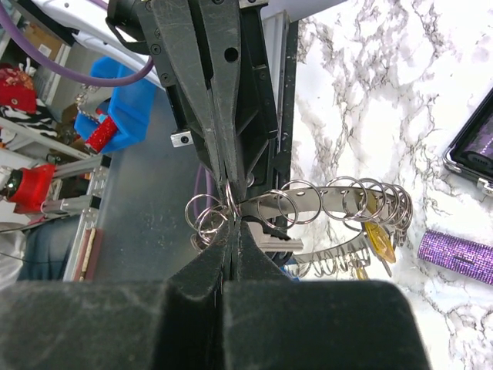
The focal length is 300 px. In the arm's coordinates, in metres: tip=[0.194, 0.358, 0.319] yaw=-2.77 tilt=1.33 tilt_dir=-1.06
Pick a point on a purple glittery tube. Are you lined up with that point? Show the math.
Purple glittery tube: at (470, 258)
Where the gripper would land if lowered straight down: (364, 283)
Error right in the picture: about 0.117 m
Error up in the picture: about 0.013 m
Picture right, in the arm's axes = (cos(yaw), sin(yaw)) = (cos(-2.77), sin(-2.77)) = (-0.932, -0.363)
Picture up, in the arm's axes = (-sin(yaw), cos(yaw)) = (0.363, -0.932)
Move = error right * picture right + error up * picture up = 0.117 * (-0.932, -0.363) + 0.013 * (0.363, -0.932) = (-0.104, -0.055) m
Goal = tip + move = (0.194, 0.358) + (-0.104, -0.055) = (0.090, 0.303) m
Length of the move = sqrt((-0.104)^2 + (-0.055)^2) = 0.118 m
Lined up (within 0.02 m)? 0.118 >= 0.02, so no
